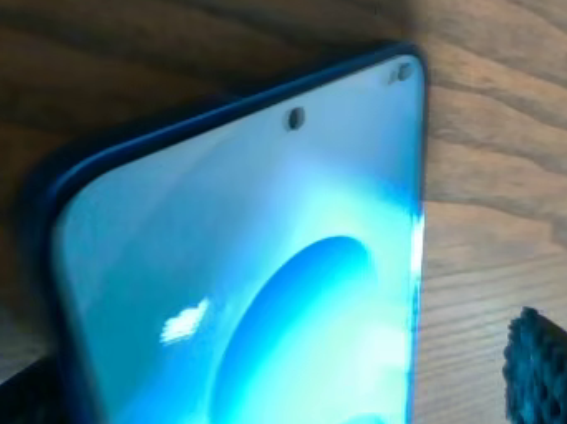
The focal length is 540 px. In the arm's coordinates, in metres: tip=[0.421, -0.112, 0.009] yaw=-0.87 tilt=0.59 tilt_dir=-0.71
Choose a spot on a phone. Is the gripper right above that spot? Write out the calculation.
Phone: pixel (219, 222)
Where the gripper would land: (320, 344)
Offset right in the image ≈ -0.017 m
Offset up in the image ≈ 0.030 m
Image right, in the arm's axes = (cos(yaw), sin(yaw)) = (cos(-0.87), sin(-0.87)) = (0.645, -0.764)
Image up, in the arm's axes = (-sin(yaw), cos(yaw)) = (0.764, 0.645)
Move = offset right × image right + offset up × image up = -0.017 × (0.645, -0.764) + 0.030 × (0.764, 0.645) = (0.012, 0.032) m
Goal = tip + move = (0.421, -0.112) + (0.012, 0.032) = (0.433, -0.080) m
Length of the move = √(0.012² + 0.032²) = 0.034 m
Lined up (within 0.02 m)? 0.034 ≥ 0.02, so no
